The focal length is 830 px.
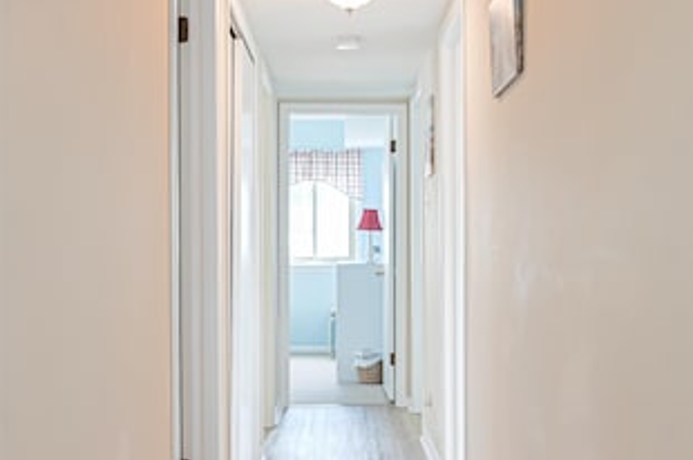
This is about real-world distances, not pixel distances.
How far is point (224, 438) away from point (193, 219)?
0.86 meters

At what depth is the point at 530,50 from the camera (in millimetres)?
2286

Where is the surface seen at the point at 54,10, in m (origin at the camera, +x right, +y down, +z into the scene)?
(-0.46, -0.34, 1.31)

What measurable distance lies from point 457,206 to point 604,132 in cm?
224

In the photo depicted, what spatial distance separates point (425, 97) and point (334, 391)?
2781mm

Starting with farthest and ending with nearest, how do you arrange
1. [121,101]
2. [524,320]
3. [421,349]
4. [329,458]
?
[421,349]
[329,458]
[524,320]
[121,101]

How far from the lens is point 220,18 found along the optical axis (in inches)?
123

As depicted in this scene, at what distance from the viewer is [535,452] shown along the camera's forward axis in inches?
87.4

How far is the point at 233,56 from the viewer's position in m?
3.59

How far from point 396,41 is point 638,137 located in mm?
3298

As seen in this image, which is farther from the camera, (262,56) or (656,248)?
(262,56)

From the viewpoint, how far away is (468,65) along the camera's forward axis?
341 cm

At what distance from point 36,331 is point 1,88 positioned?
14.1 inches

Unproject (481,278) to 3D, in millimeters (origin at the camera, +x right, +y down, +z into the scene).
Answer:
(512, 184, 3127)

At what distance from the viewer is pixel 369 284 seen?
23.4 ft

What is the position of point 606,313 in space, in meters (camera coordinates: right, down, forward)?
(0.50, 0.16, 1.60)

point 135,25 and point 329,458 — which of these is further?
point 329,458

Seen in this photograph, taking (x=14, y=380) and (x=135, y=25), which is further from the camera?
(x=135, y=25)

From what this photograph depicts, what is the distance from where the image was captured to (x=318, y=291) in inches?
367

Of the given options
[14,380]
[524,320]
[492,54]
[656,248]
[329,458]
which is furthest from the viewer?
[329,458]

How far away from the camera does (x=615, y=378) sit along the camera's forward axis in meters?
1.54

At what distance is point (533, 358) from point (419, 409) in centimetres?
377

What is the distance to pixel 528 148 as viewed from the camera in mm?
2332
